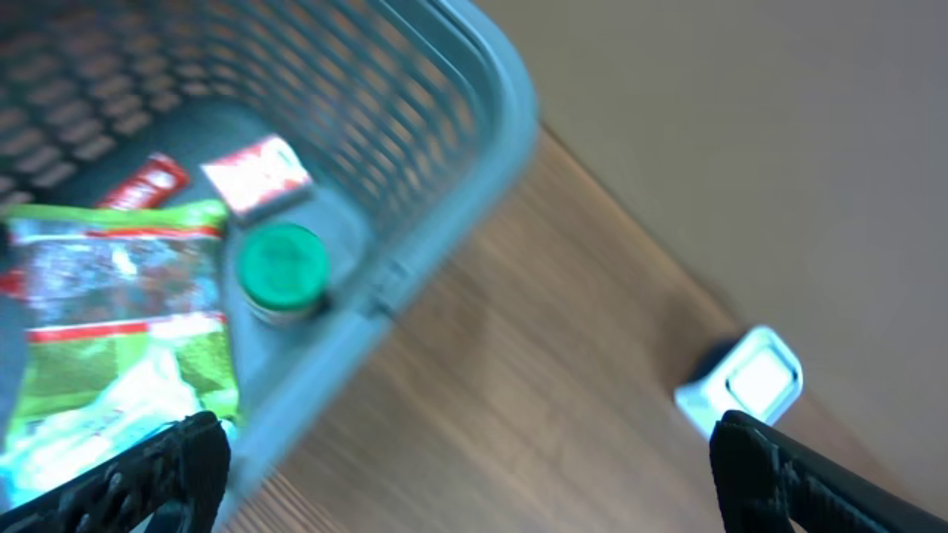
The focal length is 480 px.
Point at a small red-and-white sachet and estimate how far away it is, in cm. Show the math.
Pixel: (259, 175)
Edges: (219, 192), (296, 158)
Size in pixels = √((296 - 219)² + (192 - 158)²) = 84 px
True size ≈ 7.4 cm
Depth = focal length · true size / size in pixels = 480 · 7.4 / 84 = 42.3 cm
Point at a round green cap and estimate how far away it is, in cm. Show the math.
Pixel: (283, 270)
Edges: (239, 267), (331, 267)
Size in pixels = 331 - 239 = 92 px
True size ≈ 6.5 cm
Depth = focal length · true size / size in pixels = 480 · 6.5 / 92 = 33.9 cm
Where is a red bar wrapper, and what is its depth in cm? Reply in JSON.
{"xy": [144, 187], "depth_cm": 40.5}
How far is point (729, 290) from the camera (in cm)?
65.2
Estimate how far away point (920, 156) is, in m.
0.404
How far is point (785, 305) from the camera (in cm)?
61.1
